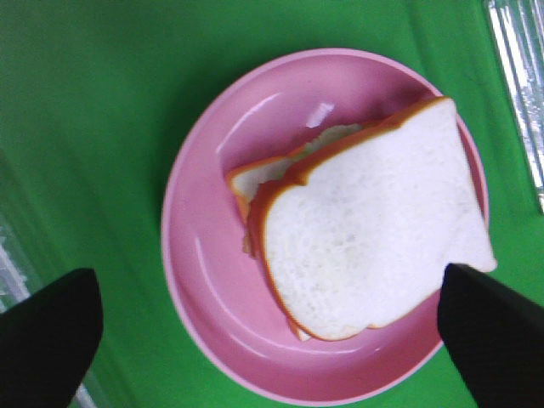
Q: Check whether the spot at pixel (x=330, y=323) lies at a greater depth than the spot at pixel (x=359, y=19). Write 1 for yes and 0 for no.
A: 0
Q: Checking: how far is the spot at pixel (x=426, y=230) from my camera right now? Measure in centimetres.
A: 24.7 cm.
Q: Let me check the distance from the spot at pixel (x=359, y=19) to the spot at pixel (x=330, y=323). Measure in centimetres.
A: 18.9 cm.
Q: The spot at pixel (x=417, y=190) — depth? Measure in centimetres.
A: 24.2 cm.
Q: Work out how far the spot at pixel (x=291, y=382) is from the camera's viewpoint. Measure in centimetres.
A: 25.5 cm.
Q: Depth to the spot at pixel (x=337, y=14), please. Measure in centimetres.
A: 26.7 cm.
